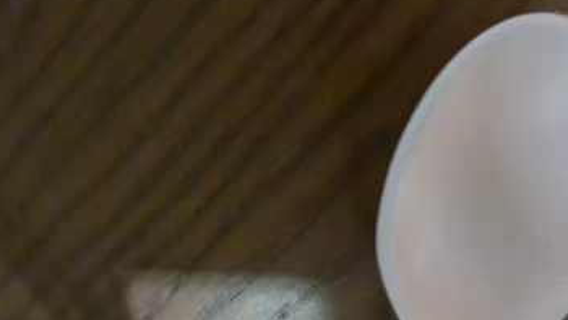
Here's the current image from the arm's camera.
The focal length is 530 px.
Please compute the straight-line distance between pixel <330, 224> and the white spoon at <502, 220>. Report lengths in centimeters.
2.6 centimeters
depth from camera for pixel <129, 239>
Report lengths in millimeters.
89 millimeters
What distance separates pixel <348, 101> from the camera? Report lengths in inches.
3.1 inches
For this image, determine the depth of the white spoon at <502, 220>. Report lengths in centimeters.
7.4 centimeters
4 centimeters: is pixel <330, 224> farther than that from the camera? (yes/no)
Yes
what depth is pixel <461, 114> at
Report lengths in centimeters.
7.2 centimeters
